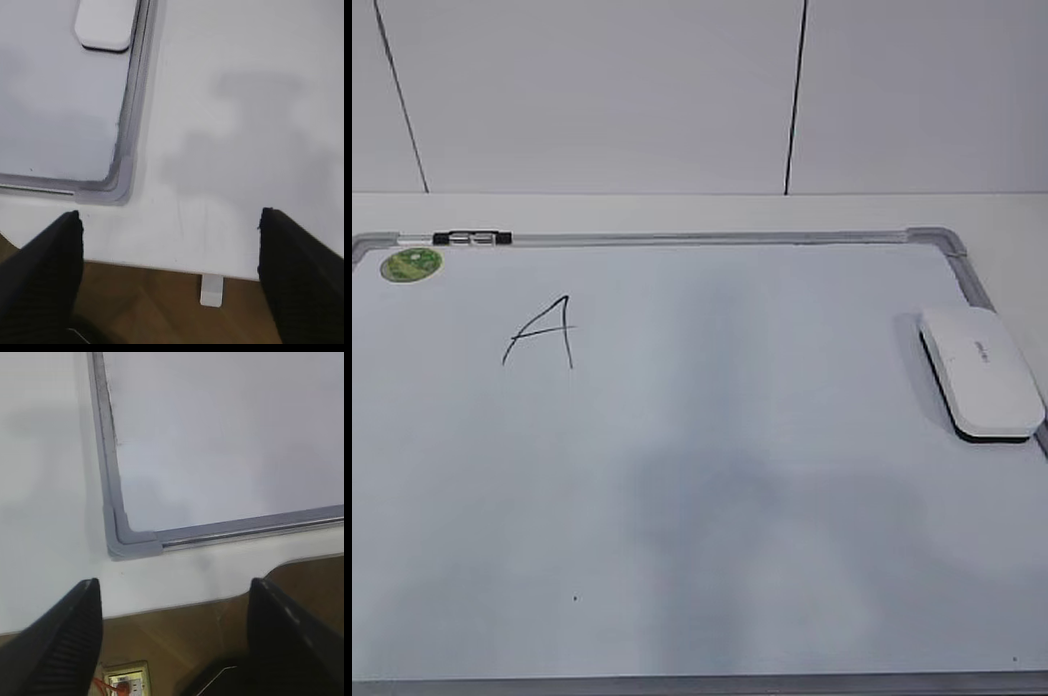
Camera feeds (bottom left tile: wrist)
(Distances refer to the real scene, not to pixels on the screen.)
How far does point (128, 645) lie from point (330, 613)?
2.104 feet

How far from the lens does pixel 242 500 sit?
0.32m

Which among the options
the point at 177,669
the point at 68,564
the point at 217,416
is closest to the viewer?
the point at 68,564

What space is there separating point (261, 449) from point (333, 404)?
0.10 m

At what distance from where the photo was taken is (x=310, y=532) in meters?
0.32

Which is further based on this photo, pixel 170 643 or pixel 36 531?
pixel 170 643

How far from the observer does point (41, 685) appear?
68mm

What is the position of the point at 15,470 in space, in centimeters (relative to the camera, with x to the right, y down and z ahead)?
(-15.0, -5.1, 33.6)

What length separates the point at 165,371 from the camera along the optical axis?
0.38 metres

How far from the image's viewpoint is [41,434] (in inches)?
13.86

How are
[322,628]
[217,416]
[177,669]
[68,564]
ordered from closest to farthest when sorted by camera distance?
[322,628] < [68,564] < [217,416] < [177,669]

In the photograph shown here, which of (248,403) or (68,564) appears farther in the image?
(248,403)

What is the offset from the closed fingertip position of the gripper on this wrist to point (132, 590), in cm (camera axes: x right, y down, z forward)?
(-3.4, 2.8, 17.6)

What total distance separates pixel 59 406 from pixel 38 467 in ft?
0.24

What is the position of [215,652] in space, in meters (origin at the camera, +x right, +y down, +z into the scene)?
(0.131, 0.390, 1.091)

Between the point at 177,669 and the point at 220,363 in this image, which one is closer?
the point at 220,363

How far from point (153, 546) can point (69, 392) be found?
7.84 inches

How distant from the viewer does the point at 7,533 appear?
0.31 meters

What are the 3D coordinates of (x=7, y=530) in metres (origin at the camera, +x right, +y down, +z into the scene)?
(-0.146, 0.005, 0.314)

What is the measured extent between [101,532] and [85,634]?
0.22 m

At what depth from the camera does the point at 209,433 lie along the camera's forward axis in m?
0.35

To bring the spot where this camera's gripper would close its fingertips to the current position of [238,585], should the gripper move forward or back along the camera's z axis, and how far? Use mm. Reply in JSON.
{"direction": "forward", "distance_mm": 182}

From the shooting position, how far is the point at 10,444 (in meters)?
0.35

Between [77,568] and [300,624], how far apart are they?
24.3 cm

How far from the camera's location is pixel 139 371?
1.231 feet

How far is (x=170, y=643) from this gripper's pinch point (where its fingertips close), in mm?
1038

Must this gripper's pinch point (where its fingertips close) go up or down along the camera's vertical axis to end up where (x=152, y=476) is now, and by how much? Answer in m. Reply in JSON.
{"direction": "up", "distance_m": 0.072}
